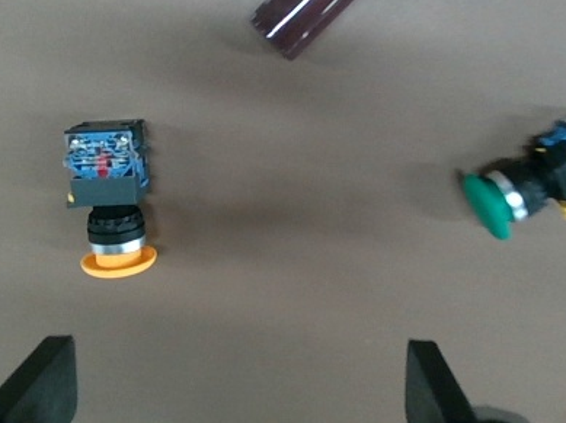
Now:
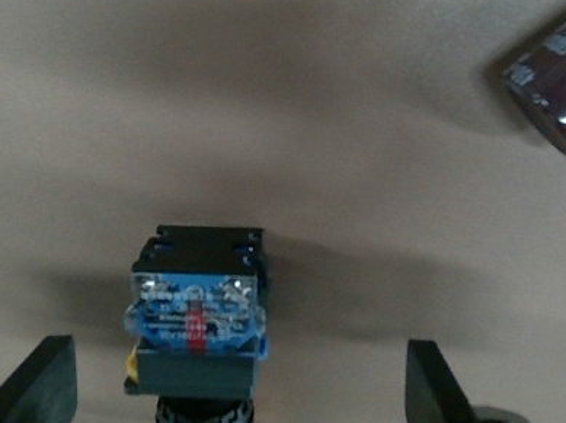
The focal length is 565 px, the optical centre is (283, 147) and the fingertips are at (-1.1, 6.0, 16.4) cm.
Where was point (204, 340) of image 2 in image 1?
[106, 170]
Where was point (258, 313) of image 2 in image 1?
[136, 156]
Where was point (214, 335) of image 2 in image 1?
[110, 166]
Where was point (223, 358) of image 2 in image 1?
[117, 179]
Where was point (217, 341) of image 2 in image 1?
[113, 170]
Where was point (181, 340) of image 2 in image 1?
[93, 171]
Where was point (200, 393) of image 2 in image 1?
[107, 202]
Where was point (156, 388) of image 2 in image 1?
[84, 202]
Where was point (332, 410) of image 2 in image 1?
[197, 232]
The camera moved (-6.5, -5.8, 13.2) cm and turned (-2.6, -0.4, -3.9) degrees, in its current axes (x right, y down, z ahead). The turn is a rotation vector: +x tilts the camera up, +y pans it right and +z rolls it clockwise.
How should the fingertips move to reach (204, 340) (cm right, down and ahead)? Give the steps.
Same point in image 1: (106, 170)
Lens distortion: small
Corrected for the turn = (106, 170) rotated by (2.6, 0.4, 3.9) degrees = (110, 132)
Disparity in y = 132 - 340 = -208 px
Pixels from centre = 132 - 147 = -15 px
Depth = (focal length · move down - pixels from centre · move ahead) / disparity = (565 · (-5.8) - (-15) · 13.2) / (-208) = (-3277 - (-198)) / (-208) = -3079 / (-208) = 14.8 cm
Right of the camera = (x - centre x) · depth / focal length = (204 - 283) · 14.8 / 565 = -2.1 cm
Down from the camera = (y - centre y) · depth / focal length = (340 - 147) · 14.8 / 565 = 5.1 cm
Offset = (right, down, depth) - fingertips = (-2.1, 5.1, 14.8) - (-1.1, 6.0, 16.4) = (-1.0, -0.9, -1.6) cm
If I closed now, would that point be between the fingertips? maybe
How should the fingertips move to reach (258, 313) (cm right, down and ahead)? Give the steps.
Same point in image 1: (136, 156)
Lens distortion: small
Corrected for the turn = (136, 156) rotated by (2.6, 0.4, 3.9) degrees = (141, 121)
Disparity in y = 121 - 313 = -192 px
Pixels from centre = 121 - 147 = -26 px
Depth = (focal length · move down - pixels from centre · move ahead) / disparity = (565 · (-5.8) - (-26) · 13.2) / (-192) = (-3277 - (-343.2)) / (-192) = -2933.8 / (-192) = 15.3 cm
Right of the camera = (x - centre x) · depth / focal length = (258 - 283) · 15.3 / 565 = -0.7 cm
Down from the camera = (y - centre y) · depth / focal length = (313 - 147) · 15.3 / 565 = 4.5 cm
Offset = (right, down, depth) - fingertips = (-0.7, 4.5, 15.3) - (-1.1, 6.0, 16.4) = (0.4, -1.5, -1.1) cm
If I closed now, would that point be between the fingertips? maybe
